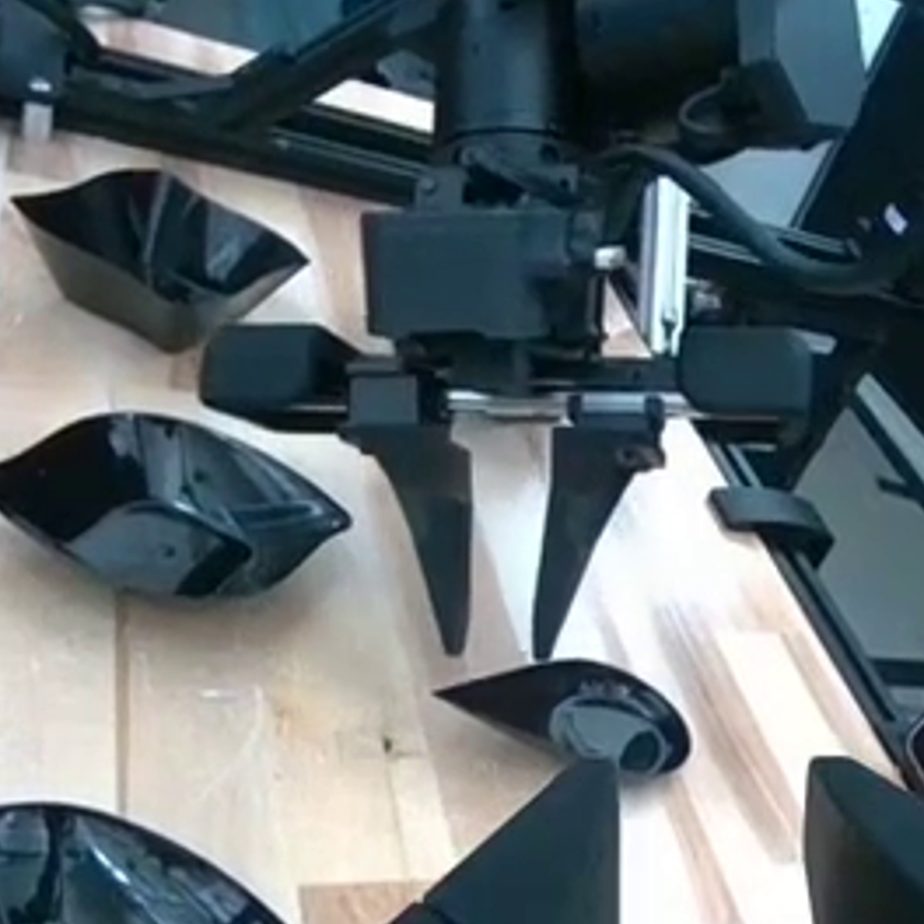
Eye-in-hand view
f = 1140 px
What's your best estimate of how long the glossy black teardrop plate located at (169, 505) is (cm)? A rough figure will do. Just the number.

9

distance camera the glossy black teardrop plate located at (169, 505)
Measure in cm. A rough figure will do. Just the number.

35

